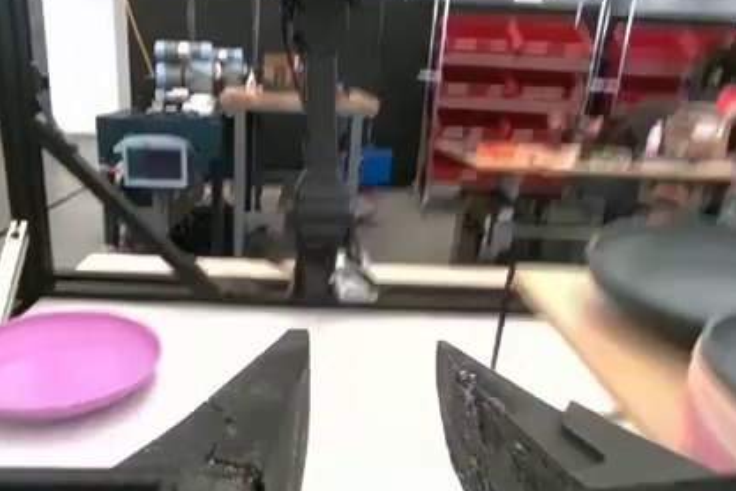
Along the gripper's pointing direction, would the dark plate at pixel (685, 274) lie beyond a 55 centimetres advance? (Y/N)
N
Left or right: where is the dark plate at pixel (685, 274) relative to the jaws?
Right, no doubt.
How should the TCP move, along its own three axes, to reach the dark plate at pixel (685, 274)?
You'd move 26.8 centimetres right, 10.8 centimetres down and 29.3 centimetres forward.
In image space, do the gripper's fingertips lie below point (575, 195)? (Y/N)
Y.
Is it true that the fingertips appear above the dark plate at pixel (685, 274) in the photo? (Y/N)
N.
